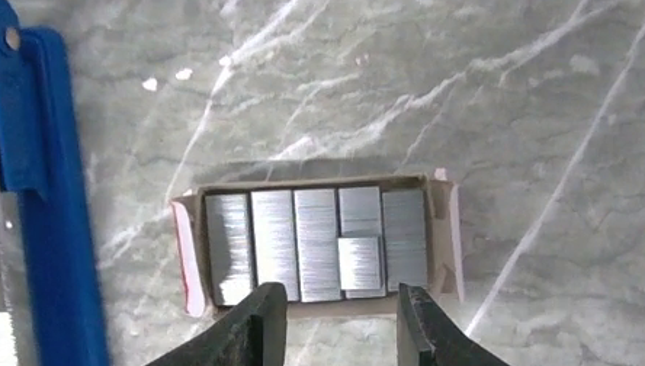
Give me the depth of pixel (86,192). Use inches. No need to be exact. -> 8
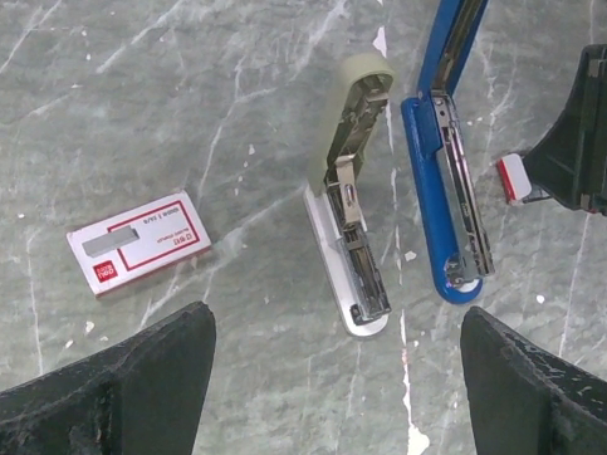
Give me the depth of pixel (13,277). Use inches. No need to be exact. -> 12
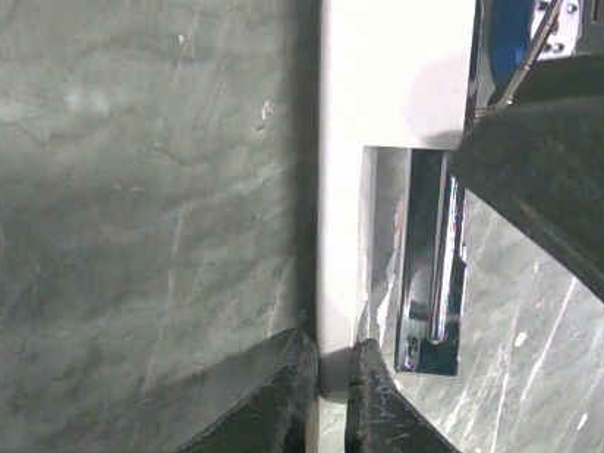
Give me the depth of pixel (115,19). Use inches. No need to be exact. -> 4
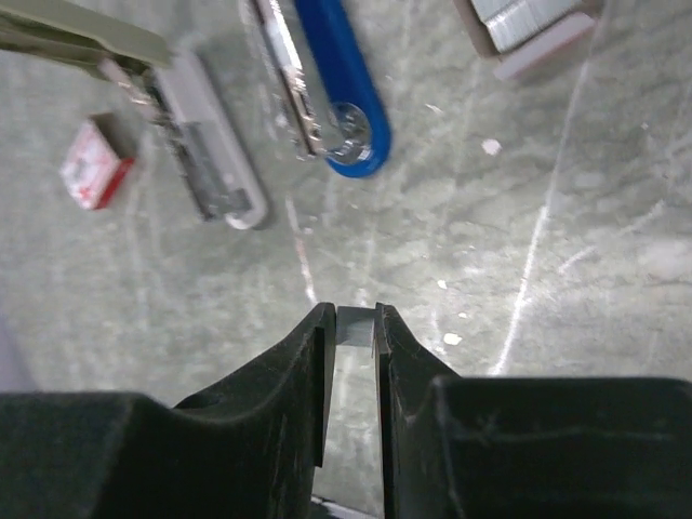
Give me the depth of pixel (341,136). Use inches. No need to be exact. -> 8
